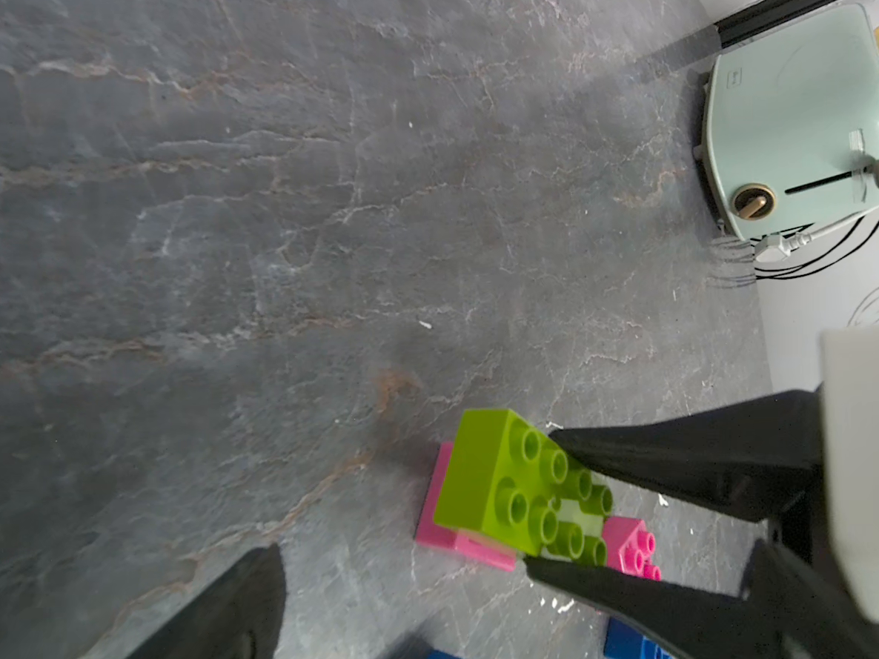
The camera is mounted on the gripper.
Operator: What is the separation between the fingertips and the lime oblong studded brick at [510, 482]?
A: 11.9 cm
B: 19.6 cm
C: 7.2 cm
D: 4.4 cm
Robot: D
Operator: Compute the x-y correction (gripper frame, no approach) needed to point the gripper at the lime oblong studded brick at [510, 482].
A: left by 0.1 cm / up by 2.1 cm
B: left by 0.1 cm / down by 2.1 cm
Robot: B
